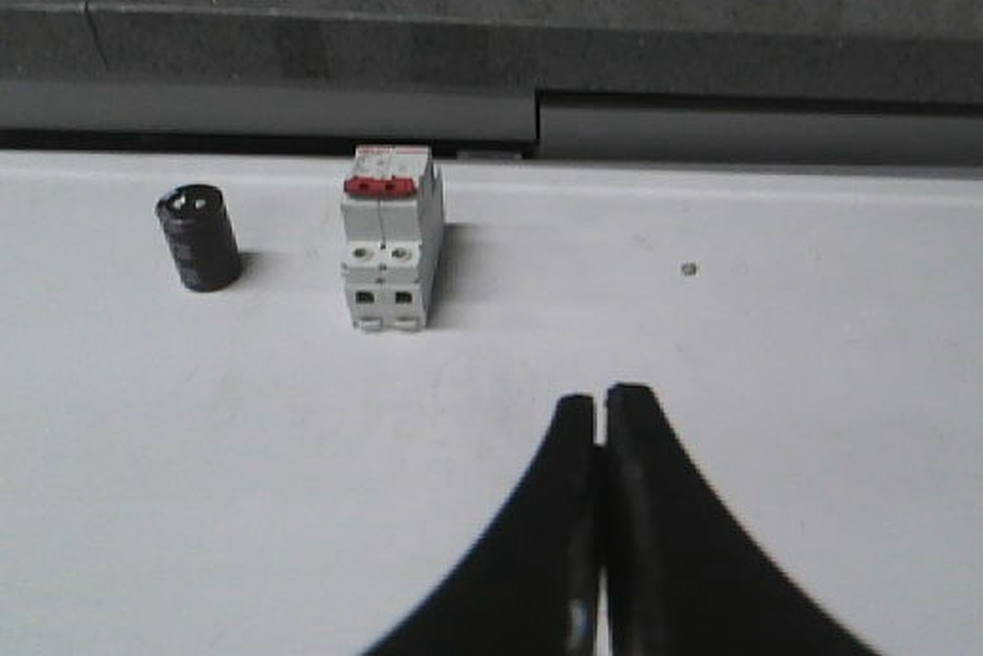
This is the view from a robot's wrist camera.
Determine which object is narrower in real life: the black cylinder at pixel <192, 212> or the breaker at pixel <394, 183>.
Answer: The black cylinder.
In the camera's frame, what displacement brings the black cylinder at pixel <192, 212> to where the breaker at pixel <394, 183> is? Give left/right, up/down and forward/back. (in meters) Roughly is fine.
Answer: 0.10 meters to the right / 0.01 meters up / 0.02 meters back.
